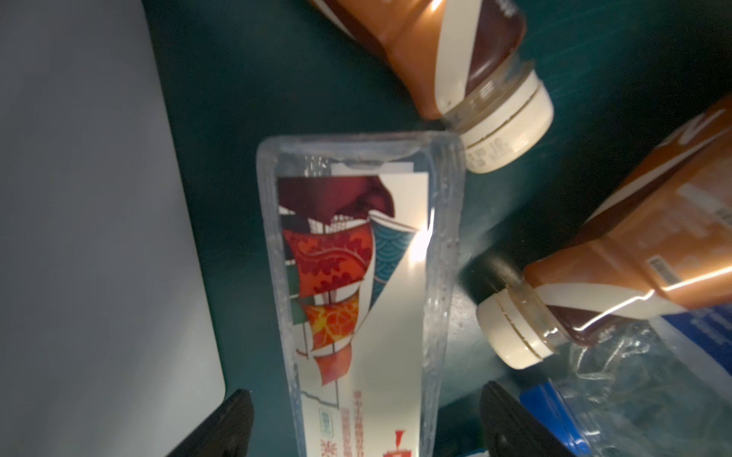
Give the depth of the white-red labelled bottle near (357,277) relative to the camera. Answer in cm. 7.5 cm.
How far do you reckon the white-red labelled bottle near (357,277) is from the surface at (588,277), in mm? 95 mm.
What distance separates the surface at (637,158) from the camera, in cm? 11.1 cm.
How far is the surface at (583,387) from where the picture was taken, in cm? 15.0 cm.
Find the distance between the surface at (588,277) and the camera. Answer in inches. 4.0 in.
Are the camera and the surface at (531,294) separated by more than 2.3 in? Yes.
